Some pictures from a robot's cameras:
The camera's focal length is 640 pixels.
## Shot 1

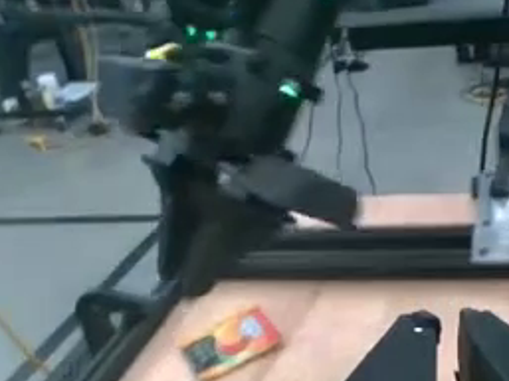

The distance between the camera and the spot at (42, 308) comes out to 8.2 ft.
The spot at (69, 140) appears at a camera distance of 14.1 ft.
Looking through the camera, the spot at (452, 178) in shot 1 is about 8.5 ft away.
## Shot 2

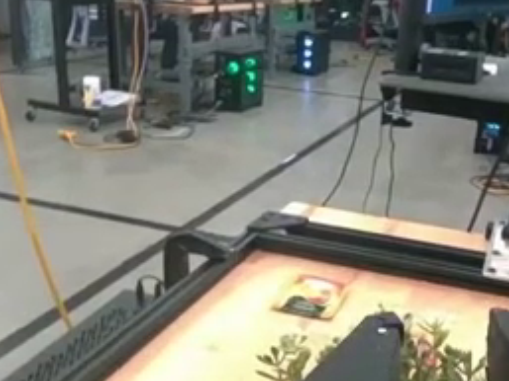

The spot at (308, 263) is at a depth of 2.5 ft.
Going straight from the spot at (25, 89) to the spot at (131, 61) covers 3.2 ft.
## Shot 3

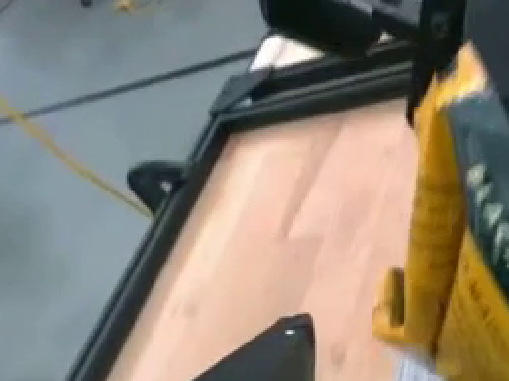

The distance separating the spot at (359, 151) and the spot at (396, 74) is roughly 0.3 ft.
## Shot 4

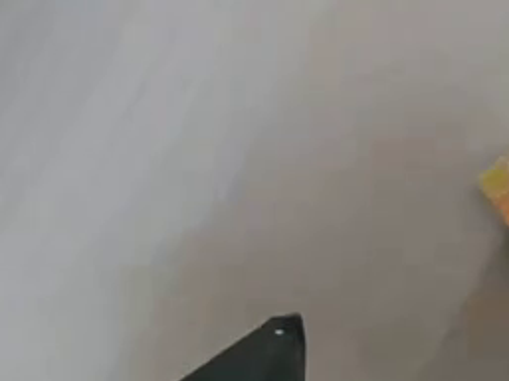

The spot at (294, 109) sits 0.4 ft from the camera.
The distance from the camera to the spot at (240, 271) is 0.4 ft.
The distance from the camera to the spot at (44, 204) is 0.4 ft.
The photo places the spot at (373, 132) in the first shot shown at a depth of 10.6 ft.
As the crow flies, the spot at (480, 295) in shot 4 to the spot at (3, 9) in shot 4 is 0.3 ft.
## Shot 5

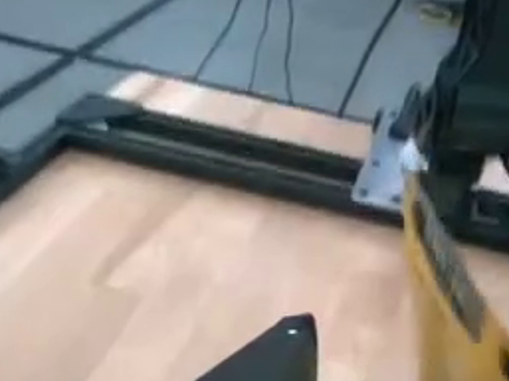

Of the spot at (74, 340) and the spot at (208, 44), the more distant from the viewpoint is the spot at (208, 44).
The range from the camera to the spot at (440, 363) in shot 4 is 0.4 ft.
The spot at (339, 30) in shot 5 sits 10.5 ft from the camera.
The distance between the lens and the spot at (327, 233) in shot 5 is 1.9 ft.
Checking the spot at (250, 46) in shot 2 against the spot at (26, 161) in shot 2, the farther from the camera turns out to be the spot at (250, 46) in shot 2.
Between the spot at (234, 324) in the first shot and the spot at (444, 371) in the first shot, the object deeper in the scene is the spot at (234, 324) in the first shot.
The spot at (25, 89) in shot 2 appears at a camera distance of 17.8 ft.
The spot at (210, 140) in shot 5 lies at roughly 2.2 ft from the camera.
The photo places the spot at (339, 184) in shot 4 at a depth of 0.4 ft.
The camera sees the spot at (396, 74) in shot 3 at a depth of 1.9 ft.
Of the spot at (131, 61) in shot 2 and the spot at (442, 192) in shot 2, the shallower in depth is the spot at (442, 192) in shot 2.
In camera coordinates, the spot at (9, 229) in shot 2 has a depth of 10.1 ft.
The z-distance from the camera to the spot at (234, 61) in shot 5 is 9.3 ft.
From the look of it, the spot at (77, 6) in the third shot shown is 15.8 ft from the camera.
